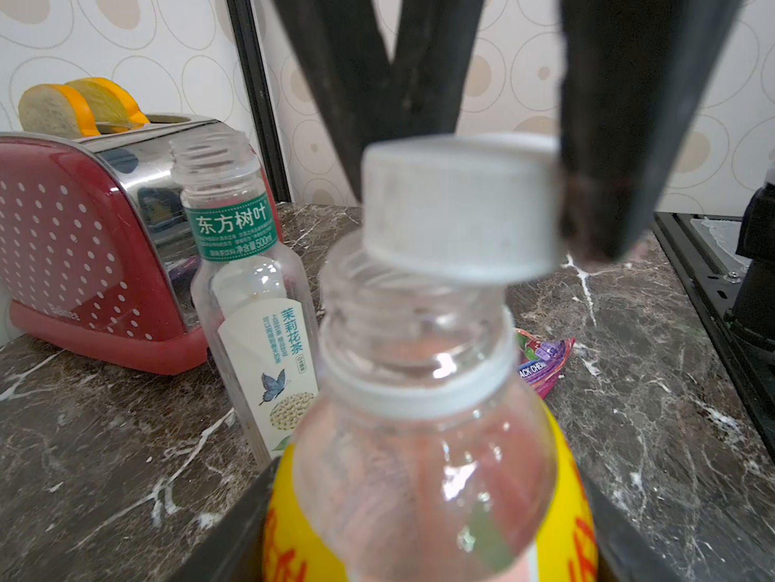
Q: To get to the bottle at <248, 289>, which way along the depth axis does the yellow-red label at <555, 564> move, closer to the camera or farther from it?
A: farther
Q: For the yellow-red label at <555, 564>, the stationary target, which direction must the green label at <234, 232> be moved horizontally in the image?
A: right
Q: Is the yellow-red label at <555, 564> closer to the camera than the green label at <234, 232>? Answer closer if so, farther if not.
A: closer
